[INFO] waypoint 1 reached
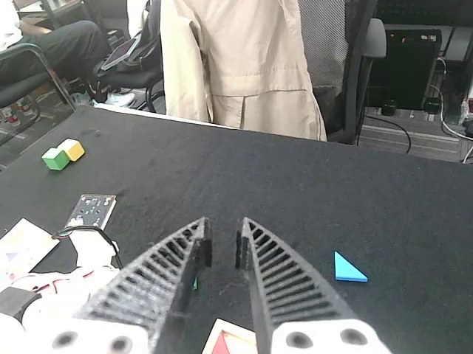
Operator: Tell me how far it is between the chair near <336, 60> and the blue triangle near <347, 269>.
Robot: 49.7 centimeters
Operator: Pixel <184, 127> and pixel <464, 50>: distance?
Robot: 128.6 centimeters
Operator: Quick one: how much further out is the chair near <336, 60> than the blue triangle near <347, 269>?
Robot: 33.4 centimeters
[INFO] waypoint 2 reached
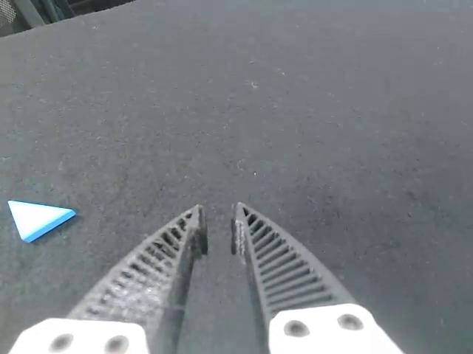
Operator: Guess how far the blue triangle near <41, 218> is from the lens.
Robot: 22.3 centimeters
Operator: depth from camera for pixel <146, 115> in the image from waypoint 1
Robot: 71.5 centimeters
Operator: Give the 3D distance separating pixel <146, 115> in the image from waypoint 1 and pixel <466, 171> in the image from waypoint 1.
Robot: 57.5 centimeters
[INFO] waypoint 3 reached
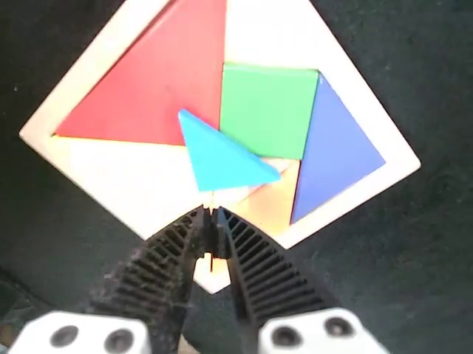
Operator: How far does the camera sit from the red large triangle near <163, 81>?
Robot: 13.0 centimeters
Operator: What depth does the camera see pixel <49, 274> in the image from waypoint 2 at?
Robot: 20.8 centimeters
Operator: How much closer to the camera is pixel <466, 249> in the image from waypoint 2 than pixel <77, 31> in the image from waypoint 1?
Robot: 133.4 centimeters
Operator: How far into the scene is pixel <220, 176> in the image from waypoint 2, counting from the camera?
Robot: 23.3 centimeters
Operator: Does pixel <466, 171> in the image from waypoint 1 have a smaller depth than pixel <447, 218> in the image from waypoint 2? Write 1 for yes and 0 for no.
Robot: 0
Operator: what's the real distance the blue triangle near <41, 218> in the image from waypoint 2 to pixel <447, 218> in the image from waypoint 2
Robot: 25.6 centimeters
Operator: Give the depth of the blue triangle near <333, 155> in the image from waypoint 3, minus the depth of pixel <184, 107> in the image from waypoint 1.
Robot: -64.6 centimeters
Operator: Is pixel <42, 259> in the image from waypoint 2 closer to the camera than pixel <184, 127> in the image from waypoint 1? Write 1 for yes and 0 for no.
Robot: 1
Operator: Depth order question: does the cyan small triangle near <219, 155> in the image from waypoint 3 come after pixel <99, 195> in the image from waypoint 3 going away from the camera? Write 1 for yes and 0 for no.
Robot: 0
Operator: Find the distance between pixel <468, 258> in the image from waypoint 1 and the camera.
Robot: 37.3 centimeters
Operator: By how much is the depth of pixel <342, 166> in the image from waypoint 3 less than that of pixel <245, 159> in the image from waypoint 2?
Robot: 9.3 centimeters
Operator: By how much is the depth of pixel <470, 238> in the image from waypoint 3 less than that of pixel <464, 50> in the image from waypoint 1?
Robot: 116.6 centimeters
